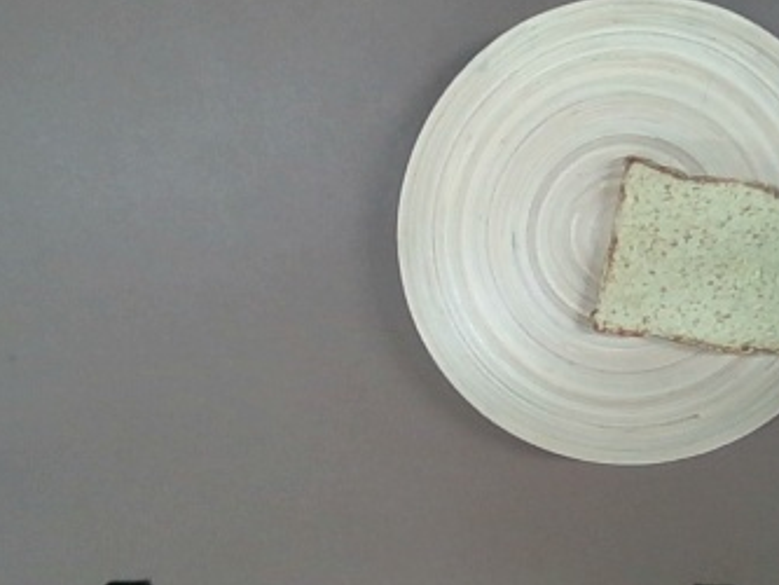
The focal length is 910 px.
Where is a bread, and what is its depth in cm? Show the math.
Position in the image: (719, 263)
Endpoints: (702, 348), (738, 181)
Apparent size = sqrt((738 - 702)^2 + (348 - 181)^2) = 171 px
True size ≈ 11.0 cm
Distance = focal length * true size / apparent size = 910 * 11.0 / 171 = 58.5 cm
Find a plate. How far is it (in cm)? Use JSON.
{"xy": [672, 80], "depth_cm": 58.4}
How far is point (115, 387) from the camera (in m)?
0.646
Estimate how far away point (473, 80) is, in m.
0.579
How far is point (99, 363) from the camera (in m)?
0.645
